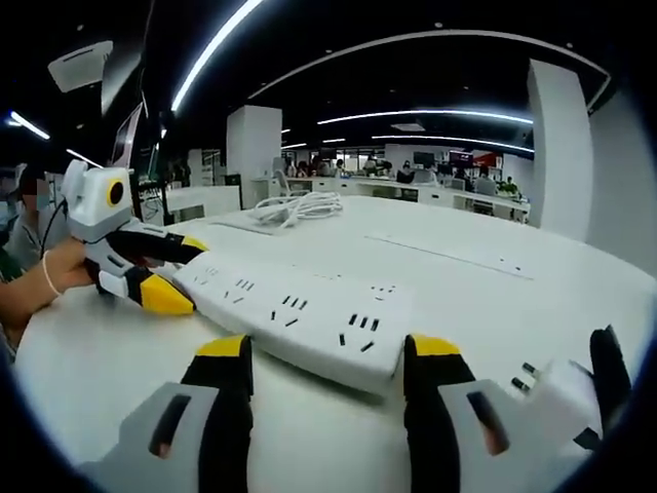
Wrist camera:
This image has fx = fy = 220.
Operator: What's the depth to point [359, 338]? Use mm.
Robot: 111
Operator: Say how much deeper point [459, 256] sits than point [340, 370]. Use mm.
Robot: 177
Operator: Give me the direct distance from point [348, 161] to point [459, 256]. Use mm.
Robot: 5405
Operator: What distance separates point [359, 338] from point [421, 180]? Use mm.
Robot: 3289
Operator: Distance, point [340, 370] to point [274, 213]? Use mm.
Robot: 380
